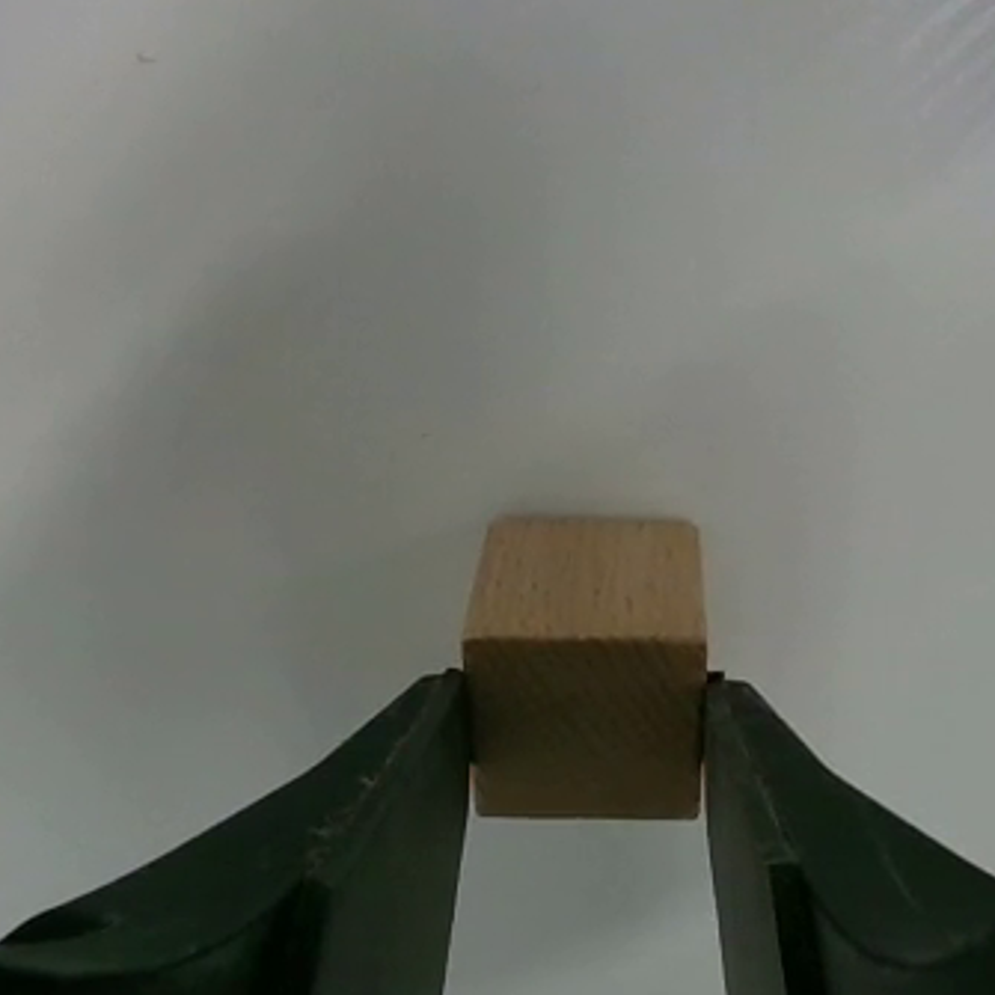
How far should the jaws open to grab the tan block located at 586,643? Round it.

The physical width of the tan block located at 586,643 comes out to 3 centimetres.

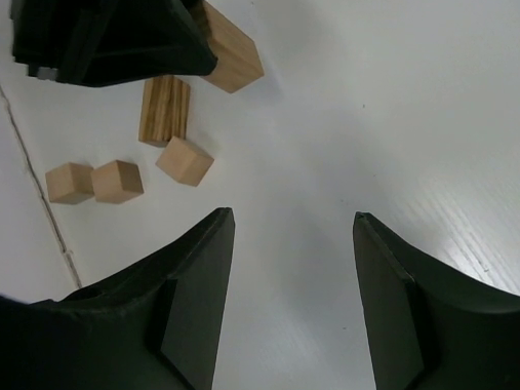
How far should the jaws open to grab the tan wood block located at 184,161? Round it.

The physical width of the tan wood block located at 184,161 comes out to 4 centimetres.

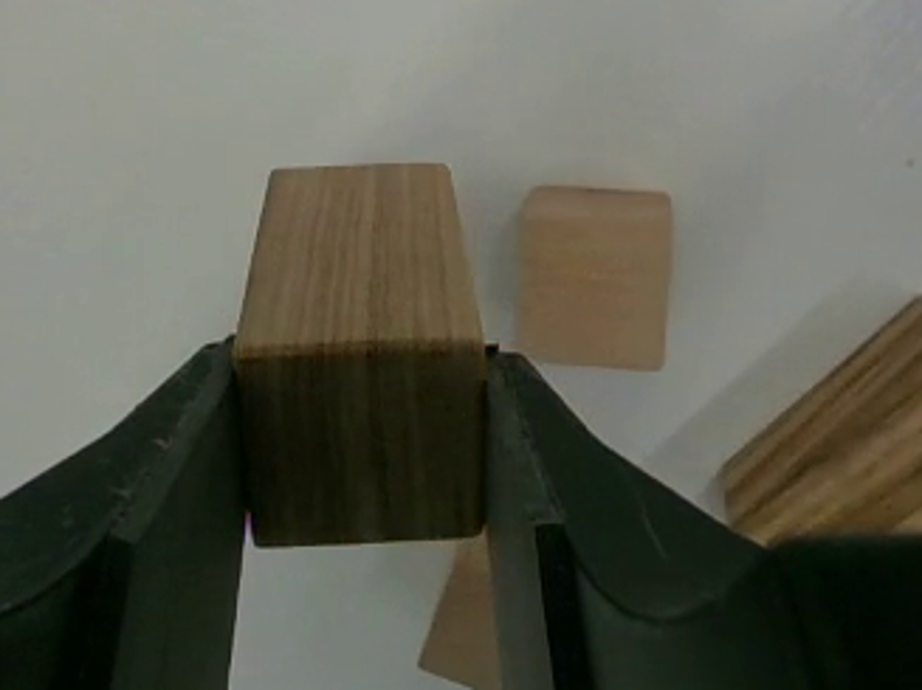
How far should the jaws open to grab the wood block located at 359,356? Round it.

The physical width of the wood block located at 359,356 comes out to 3 centimetres.

